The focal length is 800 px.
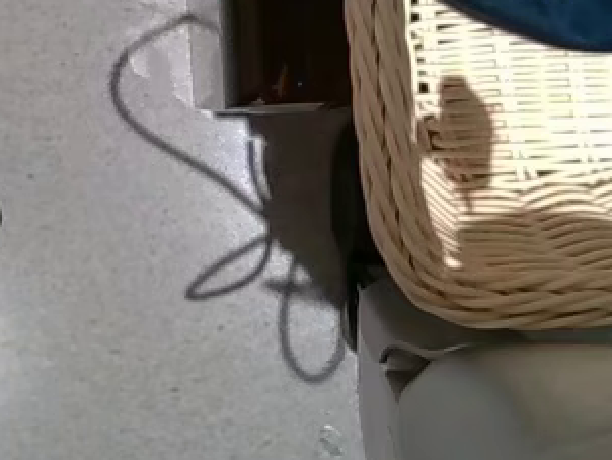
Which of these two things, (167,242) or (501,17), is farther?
(167,242)

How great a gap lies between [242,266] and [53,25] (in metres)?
0.241

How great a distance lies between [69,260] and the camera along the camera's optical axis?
0.632 m

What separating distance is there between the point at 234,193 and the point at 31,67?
18.7cm

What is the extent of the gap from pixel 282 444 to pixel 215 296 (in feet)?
0.432

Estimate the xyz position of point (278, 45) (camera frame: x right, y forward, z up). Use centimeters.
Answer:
(-1.0, 27.4, 6.5)

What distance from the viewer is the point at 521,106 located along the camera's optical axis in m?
0.272

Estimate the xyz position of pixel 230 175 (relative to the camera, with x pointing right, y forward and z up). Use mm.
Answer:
(-60, 621, 43)

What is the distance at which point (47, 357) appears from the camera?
64.7 cm

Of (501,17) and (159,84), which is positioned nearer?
(501,17)

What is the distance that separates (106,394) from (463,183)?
0.470 metres

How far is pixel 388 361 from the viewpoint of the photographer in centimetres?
37.2

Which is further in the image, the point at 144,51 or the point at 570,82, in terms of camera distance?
the point at 144,51

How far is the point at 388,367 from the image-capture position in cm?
37.0

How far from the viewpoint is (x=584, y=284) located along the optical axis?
24.2 cm

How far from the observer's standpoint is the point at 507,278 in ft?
0.782

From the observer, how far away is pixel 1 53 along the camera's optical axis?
597 millimetres

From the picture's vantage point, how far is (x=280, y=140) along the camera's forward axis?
2.015ft

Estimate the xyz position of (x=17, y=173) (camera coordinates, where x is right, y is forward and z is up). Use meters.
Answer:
(-0.230, 0.618, 0.045)

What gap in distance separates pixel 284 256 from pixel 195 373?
121 millimetres

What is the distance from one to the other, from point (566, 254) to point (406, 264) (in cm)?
5.2
